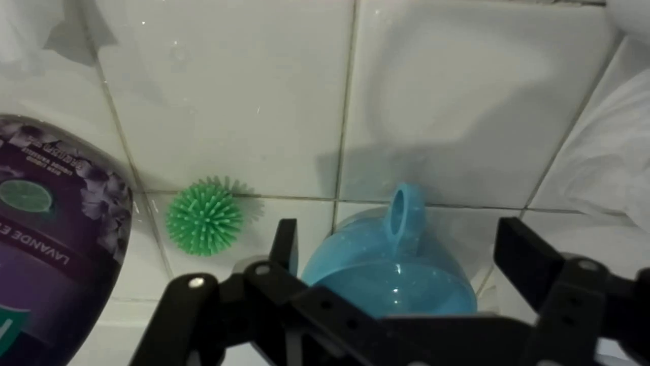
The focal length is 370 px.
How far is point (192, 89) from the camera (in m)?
0.170
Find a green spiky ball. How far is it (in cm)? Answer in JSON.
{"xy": [204, 214], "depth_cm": 18.5}
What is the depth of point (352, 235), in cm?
19.8
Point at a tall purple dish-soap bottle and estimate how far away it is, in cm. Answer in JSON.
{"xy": [66, 199], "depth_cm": 16.8}
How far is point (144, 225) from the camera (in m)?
0.227
